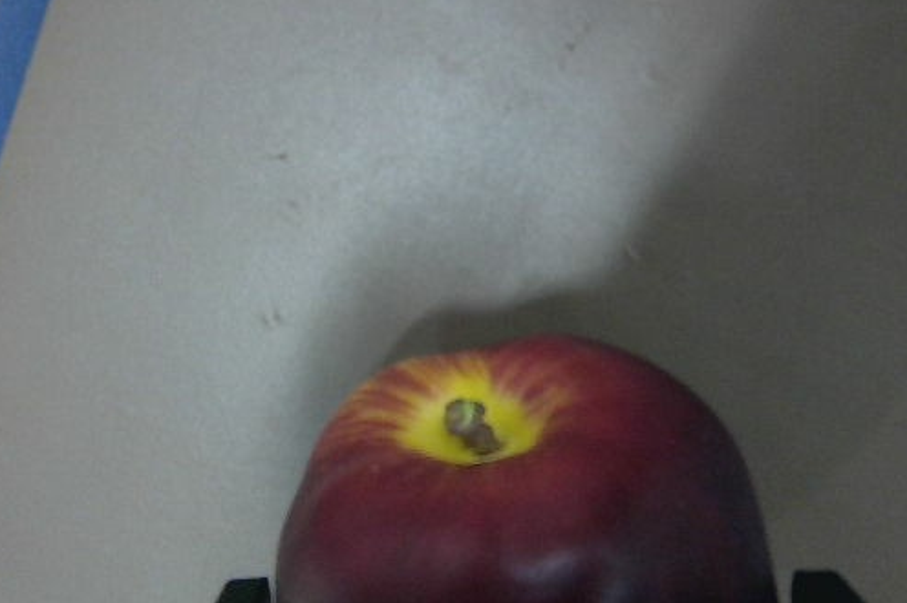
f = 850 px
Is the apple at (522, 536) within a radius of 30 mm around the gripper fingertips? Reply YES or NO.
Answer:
NO.
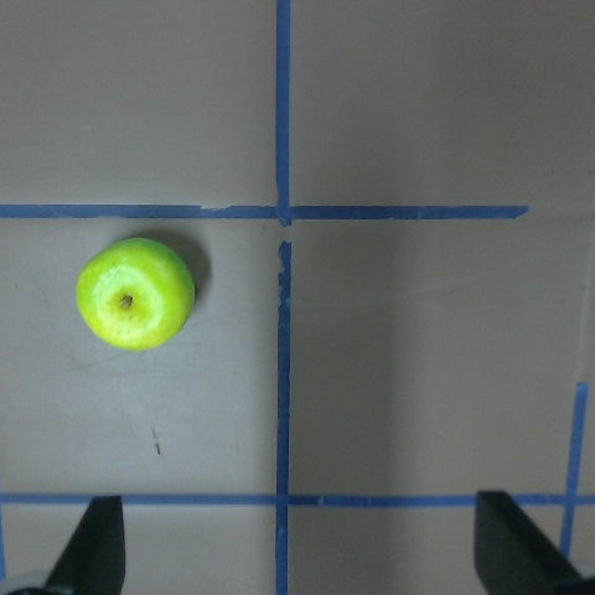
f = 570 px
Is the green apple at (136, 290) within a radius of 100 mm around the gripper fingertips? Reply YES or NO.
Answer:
NO.
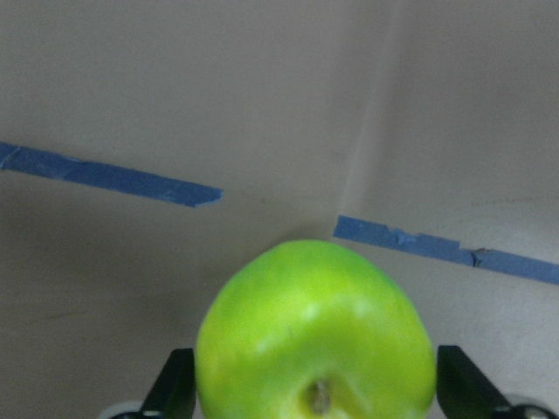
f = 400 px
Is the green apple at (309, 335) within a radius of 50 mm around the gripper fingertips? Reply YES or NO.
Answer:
YES.
